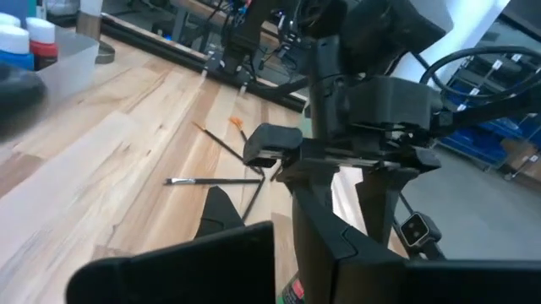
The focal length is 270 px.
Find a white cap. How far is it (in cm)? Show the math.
Location: (40, 28)
Endpoints: (40, 19), (40, 42)
Apparent span = 42 − 19 = 23 px
True span ≈ 2.8 cm
Depth = focal length × true span ÷ apparent span = 270 × 2.8 ÷ 23 = 32.9 cm
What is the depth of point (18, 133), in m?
0.301
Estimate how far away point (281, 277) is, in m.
0.292
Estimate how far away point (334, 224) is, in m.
0.075
